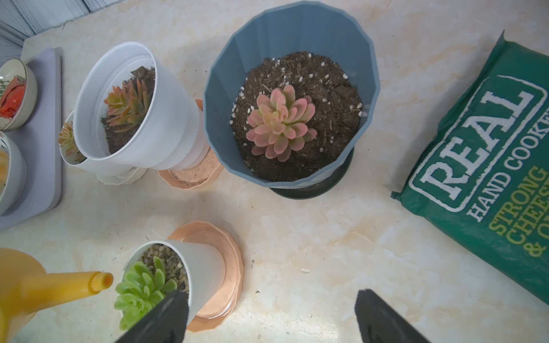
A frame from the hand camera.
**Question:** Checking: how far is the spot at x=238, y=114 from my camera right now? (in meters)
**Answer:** The spot at x=238, y=114 sits about 0.196 metres away.

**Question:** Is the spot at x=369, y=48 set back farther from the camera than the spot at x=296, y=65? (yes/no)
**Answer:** no

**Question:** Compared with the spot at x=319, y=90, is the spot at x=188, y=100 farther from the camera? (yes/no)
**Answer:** yes

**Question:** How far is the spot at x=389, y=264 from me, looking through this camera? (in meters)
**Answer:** That's 0.214 metres.

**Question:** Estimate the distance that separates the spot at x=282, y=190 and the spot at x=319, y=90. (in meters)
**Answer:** Just about 0.117 metres.

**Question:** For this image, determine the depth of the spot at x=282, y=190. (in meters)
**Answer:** Close to 0.245 metres.

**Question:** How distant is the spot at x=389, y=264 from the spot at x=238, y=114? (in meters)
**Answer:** The distance is about 0.224 metres.

